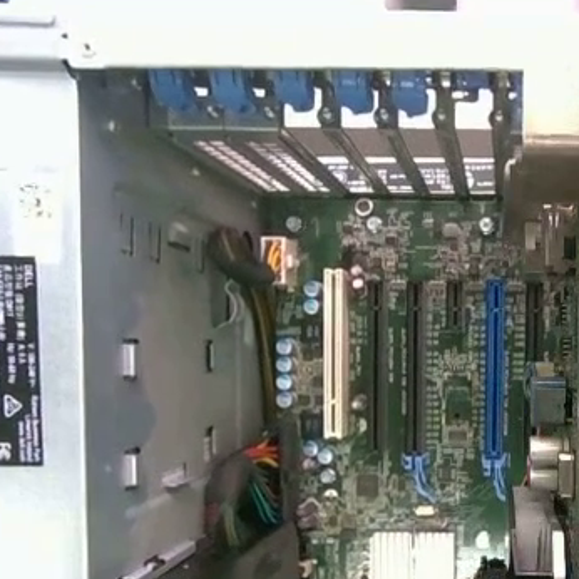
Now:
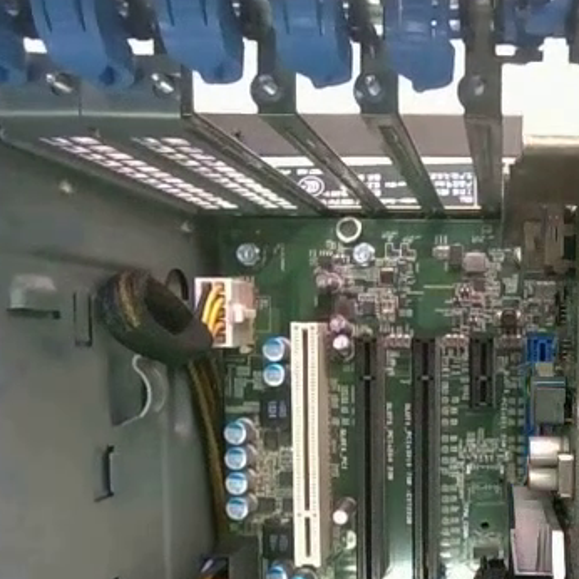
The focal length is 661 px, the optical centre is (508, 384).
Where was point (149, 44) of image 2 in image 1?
[262, 91]
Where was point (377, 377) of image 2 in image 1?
[382, 309]
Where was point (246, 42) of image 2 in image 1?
[316, 90]
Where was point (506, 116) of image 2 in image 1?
[459, 131]
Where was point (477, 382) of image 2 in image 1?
[451, 312]
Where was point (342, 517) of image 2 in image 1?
[357, 405]
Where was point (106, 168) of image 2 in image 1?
[218, 160]
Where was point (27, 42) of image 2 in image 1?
[198, 90]
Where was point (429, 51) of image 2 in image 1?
[415, 97]
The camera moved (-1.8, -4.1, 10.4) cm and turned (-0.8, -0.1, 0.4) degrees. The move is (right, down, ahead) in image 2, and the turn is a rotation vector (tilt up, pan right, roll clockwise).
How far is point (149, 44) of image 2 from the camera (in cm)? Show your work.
Match in image 1: (262, 91)
Lens distortion: too large to triangulate
Estimated depth ≈ 12.4 cm
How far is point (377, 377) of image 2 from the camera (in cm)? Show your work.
Match in image 1: (382, 309)
Lens distortion: small
Corrected for the turn = (382, 309) rotated by (0.8, 0.1, -0.4) degrees = (382, 301)
Shift in y = 301 - 377 = -76 px
Pixels from centre = 301 - 384 = -83 px
Depth = (focal length · move down - pixels from centre · move ahead) / shift = (661 · (-4.1) - (-83) · 10.4) / (-76) = (-2710.1 - (-863.2)) / (-76) = -1846.9 / (-76) = 24.3 cm
